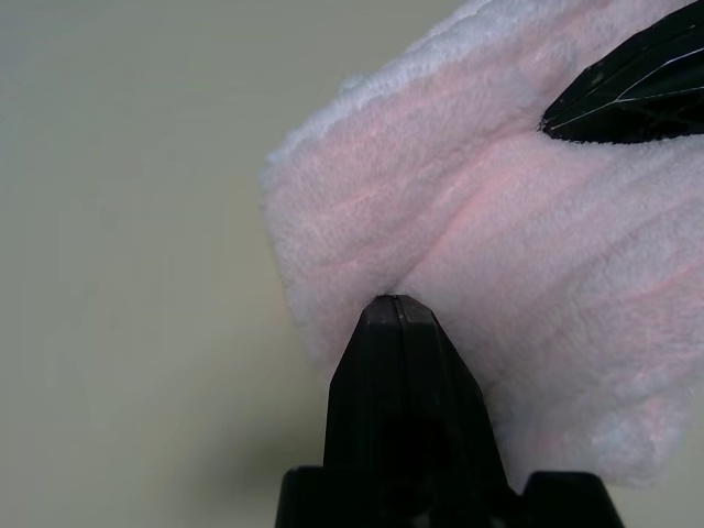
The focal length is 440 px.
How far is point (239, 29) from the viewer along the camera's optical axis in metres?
0.248

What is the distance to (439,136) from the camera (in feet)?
0.590

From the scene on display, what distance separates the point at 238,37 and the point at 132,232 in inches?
5.26

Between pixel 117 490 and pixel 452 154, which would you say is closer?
pixel 117 490

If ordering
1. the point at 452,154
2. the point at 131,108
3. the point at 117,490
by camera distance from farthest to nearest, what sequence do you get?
the point at 131,108 → the point at 452,154 → the point at 117,490

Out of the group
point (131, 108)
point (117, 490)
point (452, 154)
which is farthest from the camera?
point (131, 108)

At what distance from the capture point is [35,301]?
0.177 meters

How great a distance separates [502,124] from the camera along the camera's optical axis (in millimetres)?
182

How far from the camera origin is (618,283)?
0.149 m

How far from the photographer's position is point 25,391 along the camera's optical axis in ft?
0.510

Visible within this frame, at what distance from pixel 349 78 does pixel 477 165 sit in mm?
74

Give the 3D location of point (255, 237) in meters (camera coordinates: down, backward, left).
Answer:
(-0.011, -0.165, 0.037)

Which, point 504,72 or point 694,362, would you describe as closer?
point 694,362

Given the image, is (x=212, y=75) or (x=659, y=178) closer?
(x=659, y=178)

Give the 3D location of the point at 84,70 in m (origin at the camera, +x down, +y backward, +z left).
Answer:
(-0.123, -0.268, 0.168)

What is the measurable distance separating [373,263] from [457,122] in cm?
7.0

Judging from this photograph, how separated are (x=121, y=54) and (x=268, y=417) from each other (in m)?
0.256

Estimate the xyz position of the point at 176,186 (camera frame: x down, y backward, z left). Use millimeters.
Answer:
(-36, -191, 78)

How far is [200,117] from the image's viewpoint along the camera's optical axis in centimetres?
21.3

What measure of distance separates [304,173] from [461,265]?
7.4cm

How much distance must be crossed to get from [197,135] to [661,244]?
20.0cm

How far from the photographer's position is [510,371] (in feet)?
0.498

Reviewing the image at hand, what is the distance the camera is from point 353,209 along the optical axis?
174 millimetres
